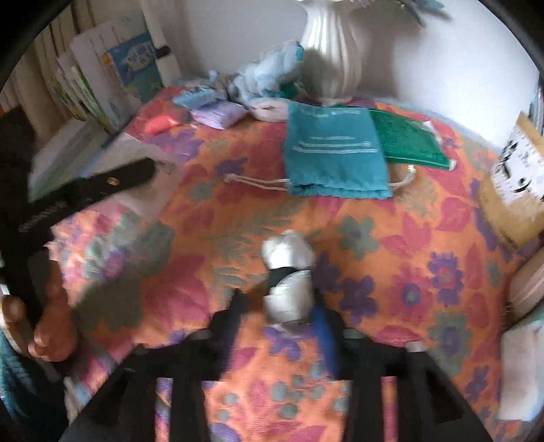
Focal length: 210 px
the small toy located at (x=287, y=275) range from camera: 0.113 meters
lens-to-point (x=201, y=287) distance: 0.132 meters
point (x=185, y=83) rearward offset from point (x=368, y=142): 0.146 meters
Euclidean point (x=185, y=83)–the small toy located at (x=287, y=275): 0.446 meters
